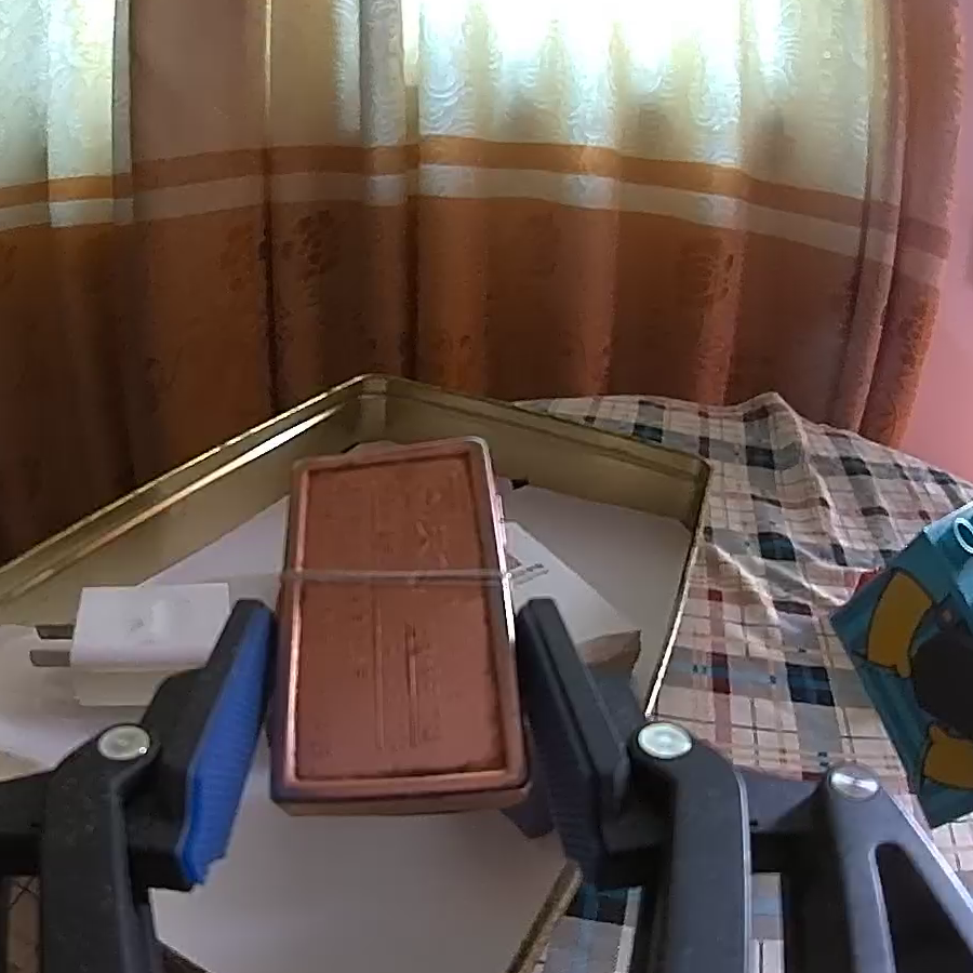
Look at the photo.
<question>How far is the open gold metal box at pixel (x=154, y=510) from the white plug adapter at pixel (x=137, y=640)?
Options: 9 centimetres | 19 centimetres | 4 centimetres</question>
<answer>9 centimetres</answer>
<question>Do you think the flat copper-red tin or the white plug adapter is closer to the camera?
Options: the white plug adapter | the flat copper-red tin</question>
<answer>the flat copper-red tin</answer>
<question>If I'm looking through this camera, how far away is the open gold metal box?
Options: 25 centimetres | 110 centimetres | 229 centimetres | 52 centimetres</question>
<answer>25 centimetres</answer>
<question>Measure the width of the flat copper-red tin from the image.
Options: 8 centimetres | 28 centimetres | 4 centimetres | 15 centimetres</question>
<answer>4 centimetres</answer>
